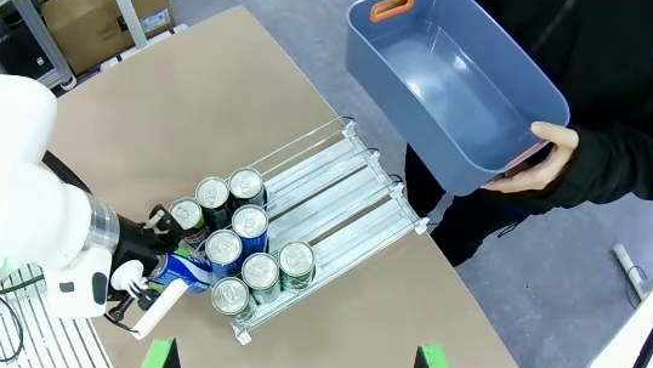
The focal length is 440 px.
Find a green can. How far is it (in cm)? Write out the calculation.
Position in the image: (296, 255)
Endpoints: (279, 265), (314, 265)
Size in pixels = 314 − 279 = 35 px
Physical size ≈ 4.8 cm
Distance from the camera = focal length × physical size / size in pixels = 440 × 4.8 / 35 = 60.3 cm
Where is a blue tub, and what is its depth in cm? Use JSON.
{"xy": [455, 85], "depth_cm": 57.8}
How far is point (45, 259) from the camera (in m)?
0.358
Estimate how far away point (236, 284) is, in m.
0.587
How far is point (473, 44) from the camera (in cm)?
55.1
